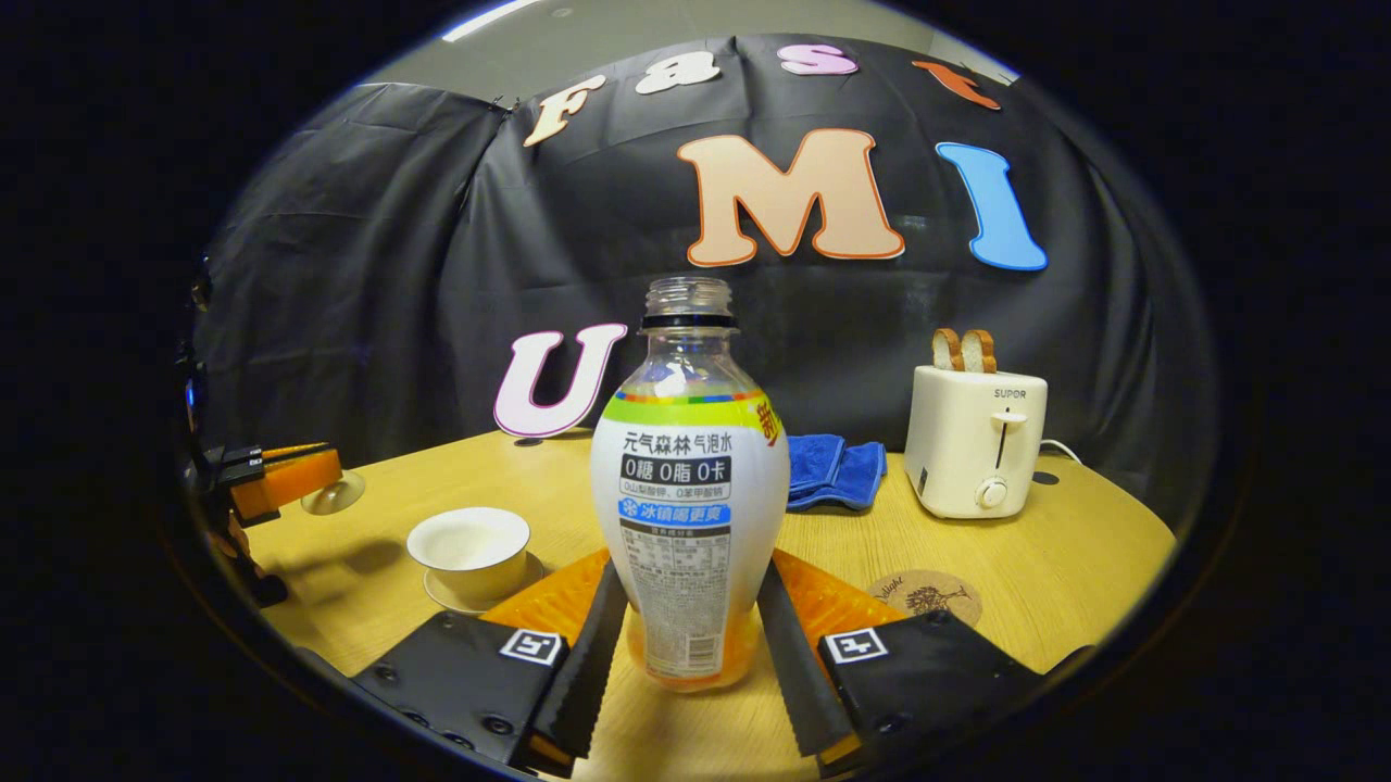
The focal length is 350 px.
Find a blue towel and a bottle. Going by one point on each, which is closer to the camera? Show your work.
Blue towel: at (862, 468), depth ≈ 43.8 cm
Bottle: at (688, 452), depth ≈ 8.3 cm
Compare the depths: 8.3 < 43.8
Closer to the camera: bottle
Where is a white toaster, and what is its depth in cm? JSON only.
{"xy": [978, 408], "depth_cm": 24.6}
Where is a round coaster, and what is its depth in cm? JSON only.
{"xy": [915, 590], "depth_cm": 18.6}
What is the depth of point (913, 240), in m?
0.440
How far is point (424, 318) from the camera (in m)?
0.652
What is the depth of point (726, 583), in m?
0.093
